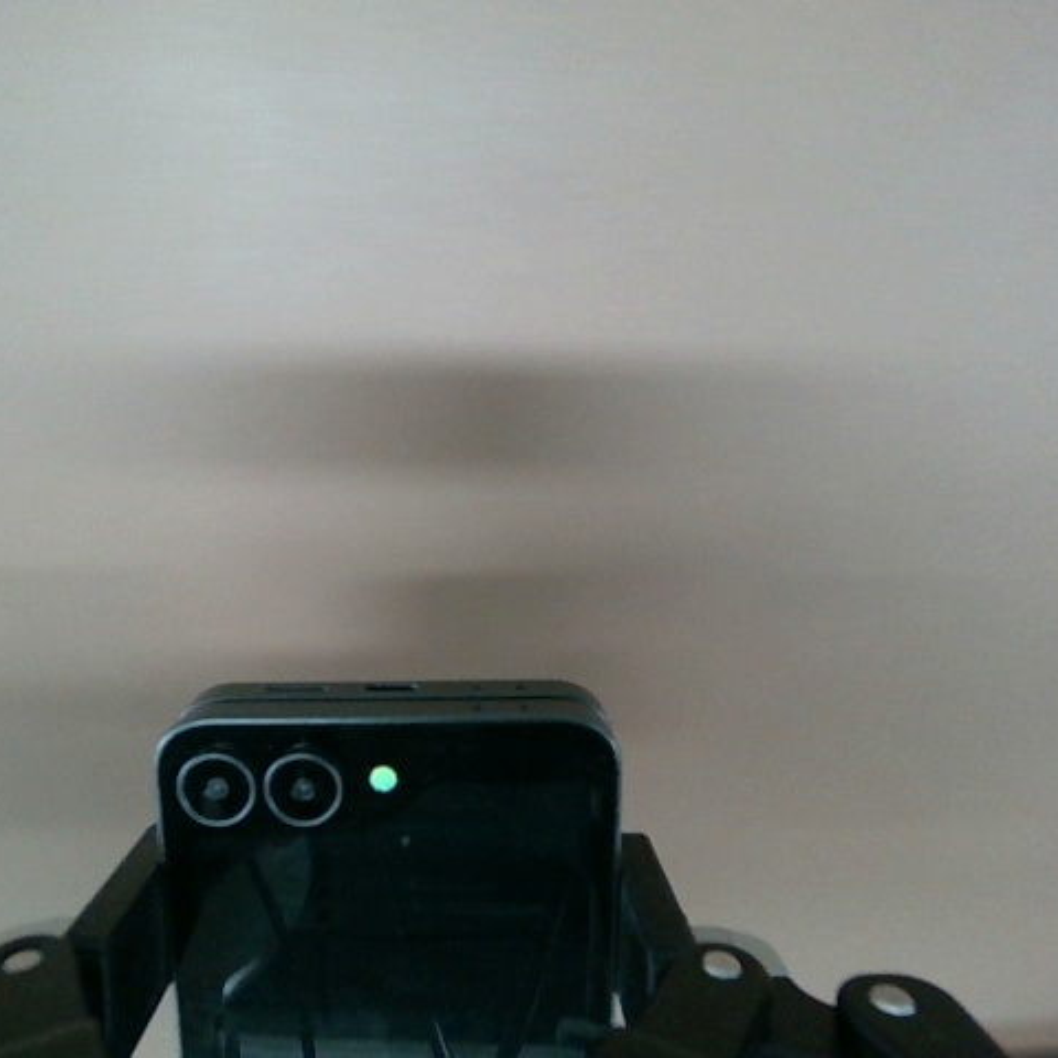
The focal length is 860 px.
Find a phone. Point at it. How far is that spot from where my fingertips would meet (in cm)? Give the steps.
Where the fingertips would meet: at (398, 861), depth ≈ 16.4 cm
Phone: at (389, 854), depth ≈ 12.9 cm
Forward = object depth - fingertip depth = 12.9 - 16.4 = -3.5 cm
Right of the fingertips ≈ 0.1 cm
Down from the fingertips ≈ -1.4 cm
Distance = √(forward² + right² + down²) = √((-3.5)² + 0.1² + (-1.4)²) = 3.8 cm
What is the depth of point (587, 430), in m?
0.25
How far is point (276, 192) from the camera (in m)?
0.23
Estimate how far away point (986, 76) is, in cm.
22.5
